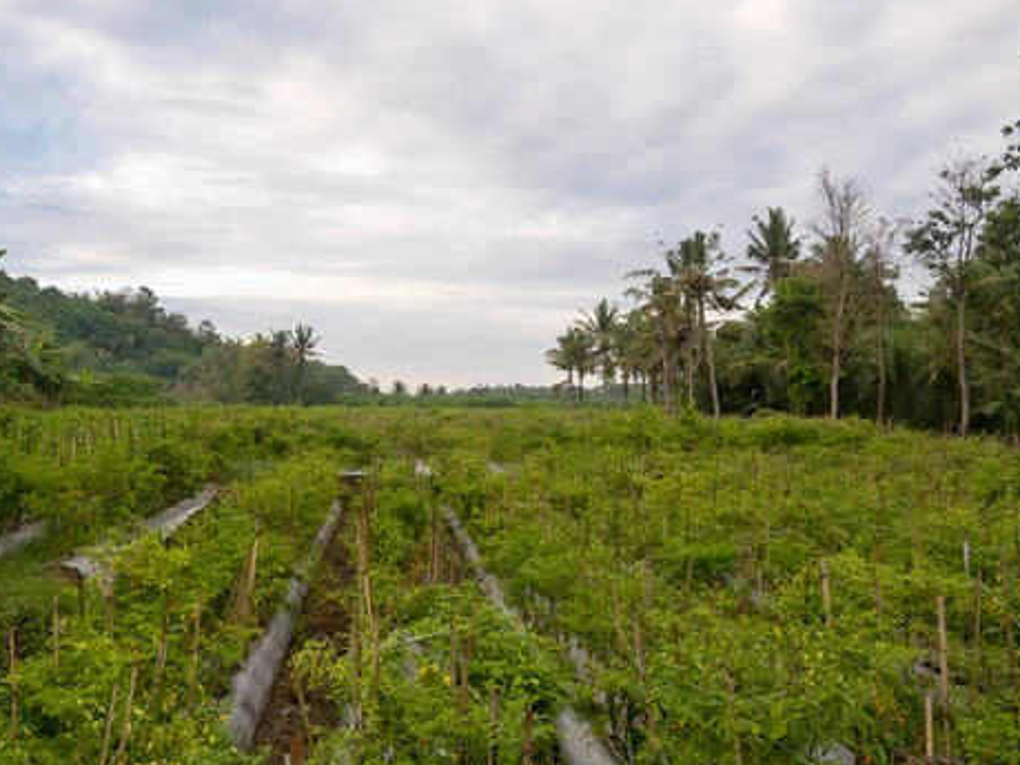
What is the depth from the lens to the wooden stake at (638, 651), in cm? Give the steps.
Opposite edges: (634, 614), (643, 681)
Actual span parallel to the image plane ≈ 29.4 cm
Apparent span = √((643 − 634)² + (681 − 614)²) = 68 px
Focal length ≈ 700 px
Distance from the camera = focal length × actual span / apparent span = 700 × 29.4 / 68 = 302.6 cm
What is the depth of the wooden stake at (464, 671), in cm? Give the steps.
Opposite edges: (467, 634), (463, 711)
Actual span parallel to the image plane ≈ 31.9 cm
Apparent span = √((467 − 463)² + (711 − 634)²) = 77 px
Distance from the camera = focal length × actual span / apparent span = 700 × 31.9 / 77 = 290.0 cm
